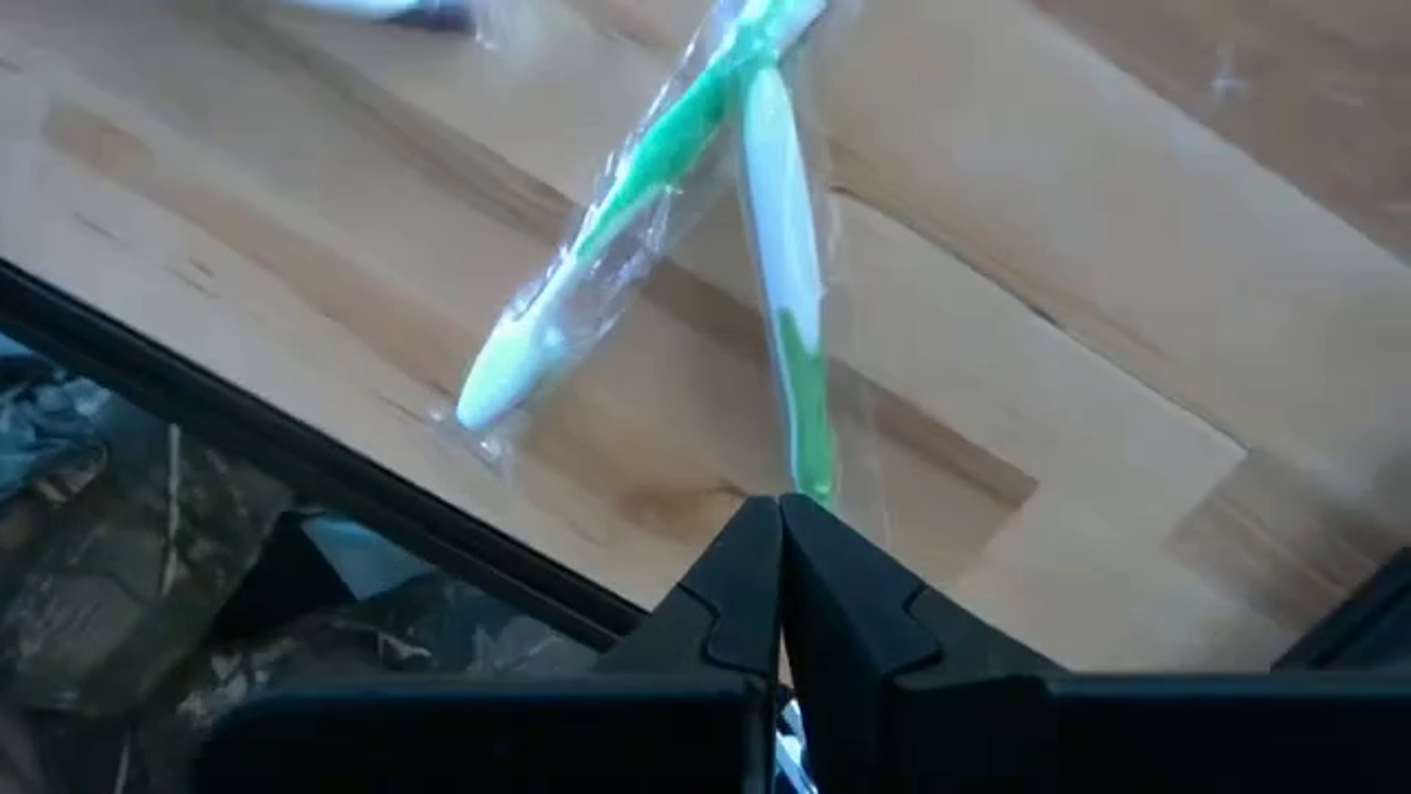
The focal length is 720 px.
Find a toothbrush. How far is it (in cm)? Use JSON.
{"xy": [777, 177], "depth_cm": 15.4}
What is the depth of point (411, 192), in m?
0.174
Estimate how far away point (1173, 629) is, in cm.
19.1
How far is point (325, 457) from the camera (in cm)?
20.1
